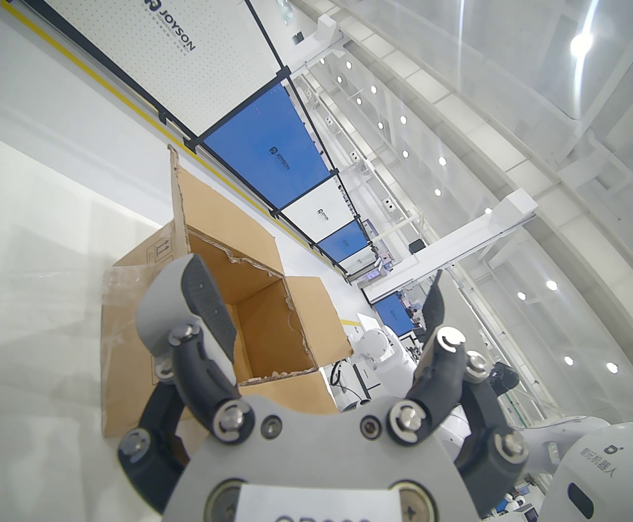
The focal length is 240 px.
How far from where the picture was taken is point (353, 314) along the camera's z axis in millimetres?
4728

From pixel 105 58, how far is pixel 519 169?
640.2cm

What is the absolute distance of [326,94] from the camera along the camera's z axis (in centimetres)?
739.0

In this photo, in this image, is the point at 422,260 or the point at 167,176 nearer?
the point at 167,176

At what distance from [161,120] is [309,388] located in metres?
2.539

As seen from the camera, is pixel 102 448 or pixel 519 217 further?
pixel 519 217

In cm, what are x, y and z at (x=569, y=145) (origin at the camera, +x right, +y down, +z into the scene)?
(435.7, -205.2, 374.2)

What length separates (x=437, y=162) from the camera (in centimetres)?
620.8

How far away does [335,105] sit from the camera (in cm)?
739.1

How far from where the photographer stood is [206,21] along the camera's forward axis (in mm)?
1583

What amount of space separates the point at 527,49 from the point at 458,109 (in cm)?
181.5

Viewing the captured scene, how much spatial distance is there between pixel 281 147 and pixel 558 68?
4.651 m

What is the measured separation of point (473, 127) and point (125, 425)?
269.62 inches

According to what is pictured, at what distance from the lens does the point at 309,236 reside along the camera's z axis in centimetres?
437.5

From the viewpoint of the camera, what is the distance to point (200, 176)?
2.142 metres

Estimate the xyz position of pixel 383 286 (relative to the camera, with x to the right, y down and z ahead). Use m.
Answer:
(1.699, 0.690, 6.516)

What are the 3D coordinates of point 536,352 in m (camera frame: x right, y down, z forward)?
(5.538, 2.365, 5.746)

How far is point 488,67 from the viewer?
14.307 feet

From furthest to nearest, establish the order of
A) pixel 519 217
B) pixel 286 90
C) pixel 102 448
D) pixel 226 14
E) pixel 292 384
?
pixel 519 217
pixel 286 90
pixel 226 14
pixel 292 384
pixel 102 448

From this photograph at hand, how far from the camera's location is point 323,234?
14.773 ft

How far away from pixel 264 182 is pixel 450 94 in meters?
5.454

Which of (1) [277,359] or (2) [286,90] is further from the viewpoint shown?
(2) [286,90]

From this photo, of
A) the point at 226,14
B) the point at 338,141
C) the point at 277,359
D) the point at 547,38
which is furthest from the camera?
the point at 338,141
